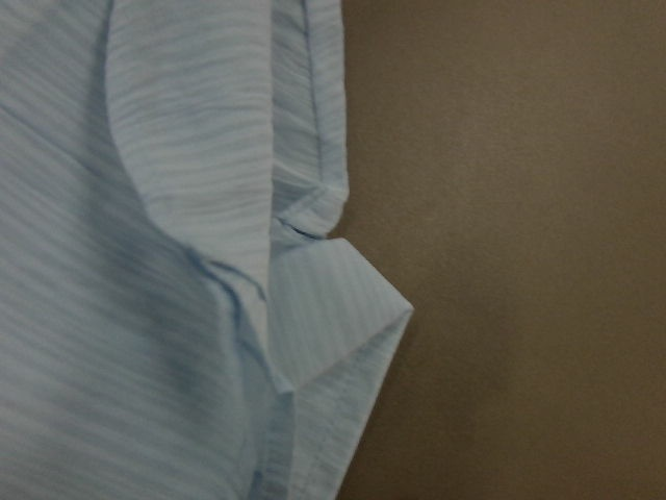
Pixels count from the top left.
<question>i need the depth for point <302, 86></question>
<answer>roughly 18.4 centimeters</answer>
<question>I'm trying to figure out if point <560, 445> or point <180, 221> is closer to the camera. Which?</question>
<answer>point <180, 221></answer>
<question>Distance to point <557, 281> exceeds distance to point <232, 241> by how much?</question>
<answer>roughly 3.7 centimeters</answer>
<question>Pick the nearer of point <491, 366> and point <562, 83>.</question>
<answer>point <491, 366></answer>
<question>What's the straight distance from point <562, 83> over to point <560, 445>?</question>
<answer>roughly 15.4 centimeters</answer>
